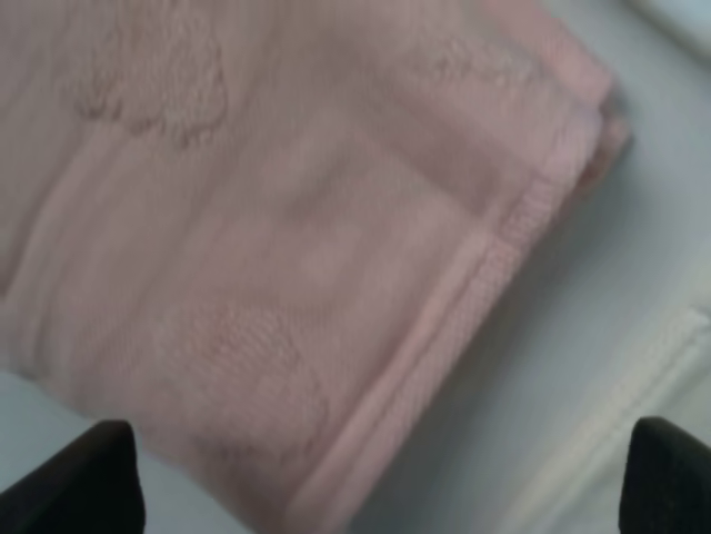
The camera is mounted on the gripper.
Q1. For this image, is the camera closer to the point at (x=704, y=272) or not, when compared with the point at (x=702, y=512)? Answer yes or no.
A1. no

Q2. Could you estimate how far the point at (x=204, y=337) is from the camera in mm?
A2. 145 mm

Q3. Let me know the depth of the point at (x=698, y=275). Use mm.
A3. 151 mm

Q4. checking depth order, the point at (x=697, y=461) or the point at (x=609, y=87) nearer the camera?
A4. the point at (x=697, y=461)

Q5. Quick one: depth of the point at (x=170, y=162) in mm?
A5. 147 mm

